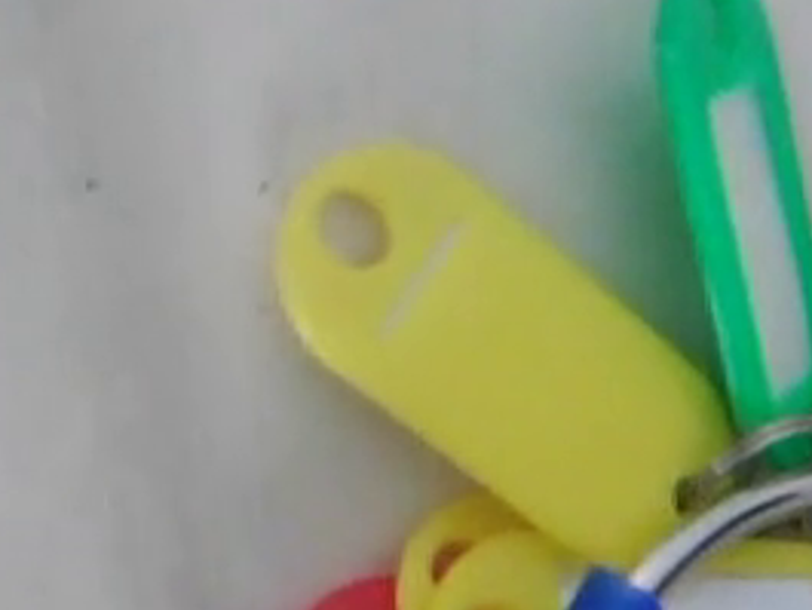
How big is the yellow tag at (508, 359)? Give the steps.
Real size ≈ 4.3 cm
Edge pixels: (299, 191), (672, 490)
Size in the image = √((672 − 299)² + (490 − 191)²) = 478 px
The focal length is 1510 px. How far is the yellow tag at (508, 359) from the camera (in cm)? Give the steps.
Distance = focal length × real size / size in the image = 1510 × 4.3 / 478 = 13.6 cm
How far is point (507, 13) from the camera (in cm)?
13.7
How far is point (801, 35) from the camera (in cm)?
15.0
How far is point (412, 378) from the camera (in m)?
0.129
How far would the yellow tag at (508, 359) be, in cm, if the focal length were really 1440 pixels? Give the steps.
Distance = focal length × real size / size in the image = 1440 × 4.3 / 478 = 13.0 cm
